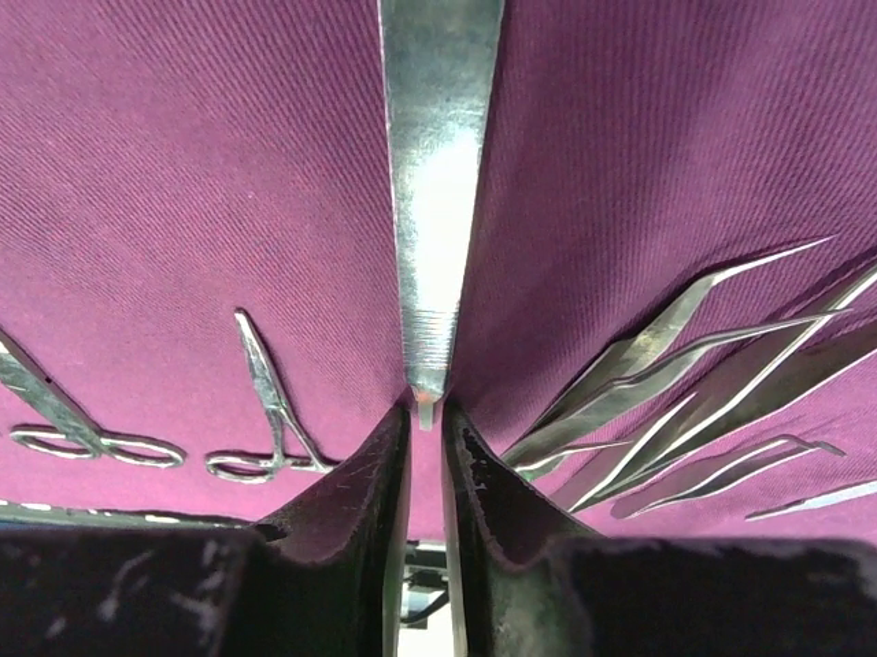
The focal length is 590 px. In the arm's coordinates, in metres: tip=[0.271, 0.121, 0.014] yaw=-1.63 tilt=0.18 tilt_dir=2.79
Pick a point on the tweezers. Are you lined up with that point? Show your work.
Tweezers: pixel (713, 475)
Going straight down, the gripper lands at: (426, 414)
Offset right in the picture ≈ 0.084 m
Offset up in the picture ≈ -0.030 m
Picture right, in the arm's axes = (cos(yaw), sin(yaw)) = (cos(-1.63), sin(-1.63)) = (-0.059, -0.998)
Picture up, in the arm's axes = (-sin(yaw), cos(yaw)) = (0.998, -0.059)
Move = offset right × picture right + offset up × picture up = 0.084 × (-0.059, -0.998) + (-0.030) × (0.998, -0.059) = (-0.035, -0.082) m
New position = tip + move = (0.271, 0.121) + (-0.035, -0.082) = (0.236, 0.039) m
Length of the move = √((-0.035)² + (-0.082)²) = 0.089 m
Lined up (within 0.02 m)? 0.089 ≥ 0.02, so no
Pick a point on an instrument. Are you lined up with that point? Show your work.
Instrument: pixel (439, 33)
Going straight down, the gripper lands at: (426, 414)
Offset right in the picture ≈ 0.003 m
Offset up in the picture ≈ 0.106 m
Picture right, in the arm's axes = (cos(yaw), sin(yaw)) = (cos(-1.63), sin(-1.63)) = (-0.059, -0.998)
Picture up, in the arm's axes = (-sin(yaw), cos(yaw)) = (0.998, -0.059)
Move = offset right × picture right + offset up × picture up = 0.003 × (-0.059, -0.998) + 0.106 × (0.998, -0.059) = (0.106, -0.009) m
New position = tip + move = (0.271, 0.121) + (0.106, -0.009) = (0.377, 0.112) m
Length of the move = √(0.106² + (-0.009)²) = 0.106 m
Lined up (within 0.02 m)? 0.106 ≥ 0.02, so no
